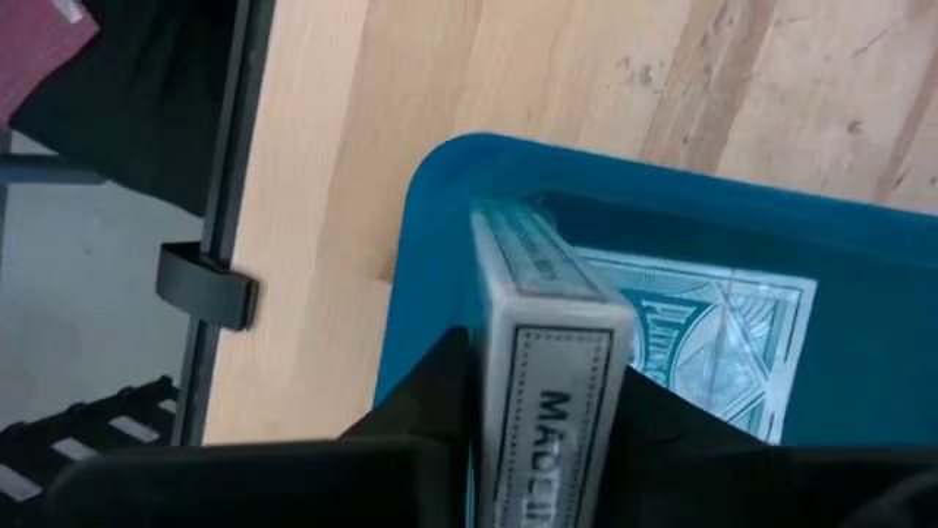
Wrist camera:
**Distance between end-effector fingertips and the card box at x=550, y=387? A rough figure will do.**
The gap is 4 centimetres.

